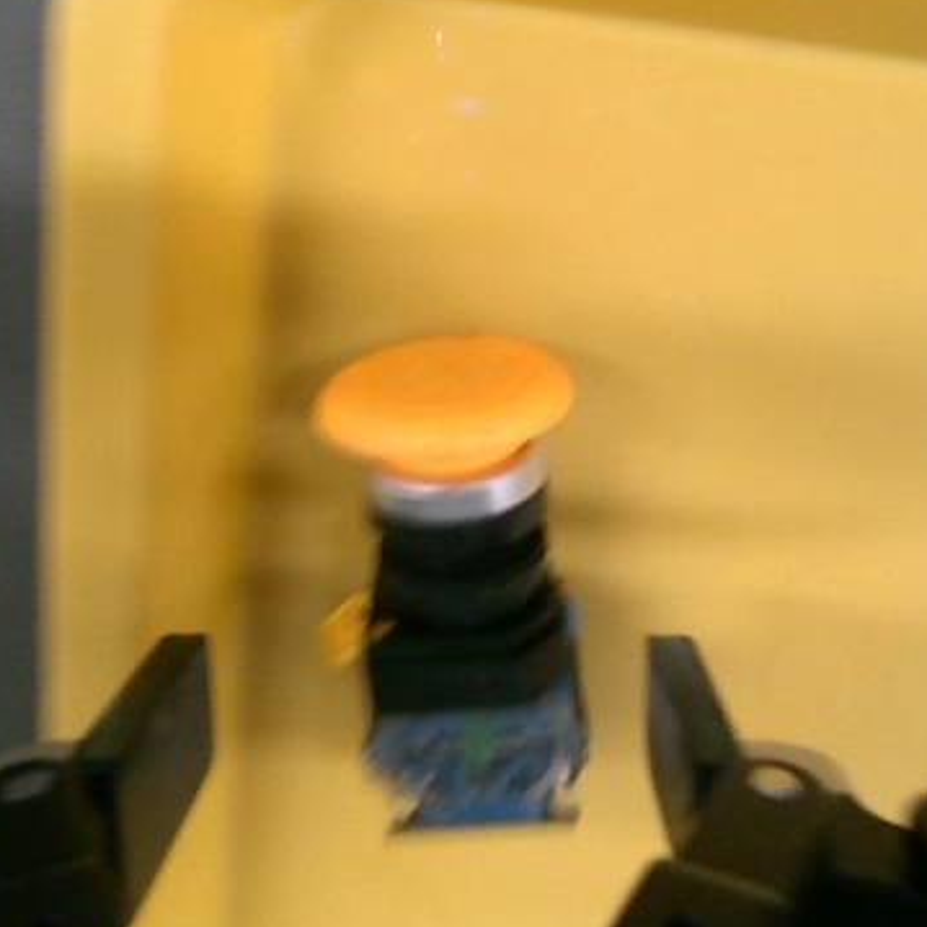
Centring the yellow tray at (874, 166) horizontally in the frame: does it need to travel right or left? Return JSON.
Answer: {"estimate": "left"}
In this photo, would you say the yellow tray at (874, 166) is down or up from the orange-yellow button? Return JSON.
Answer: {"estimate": "up"}
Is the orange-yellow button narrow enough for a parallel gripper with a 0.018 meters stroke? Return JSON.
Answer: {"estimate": false}
